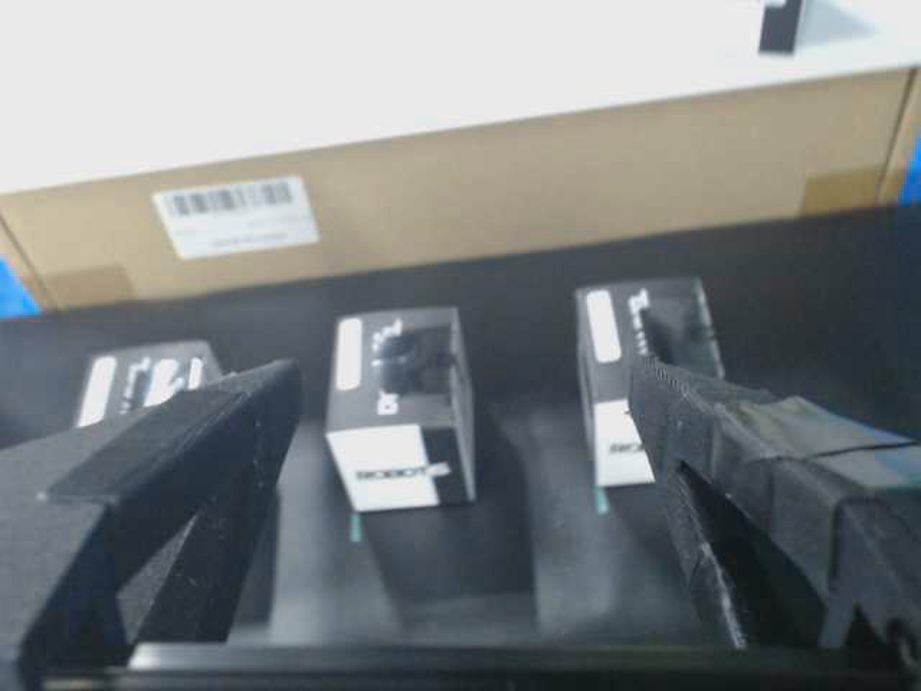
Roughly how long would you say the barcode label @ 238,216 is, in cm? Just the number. 7.2
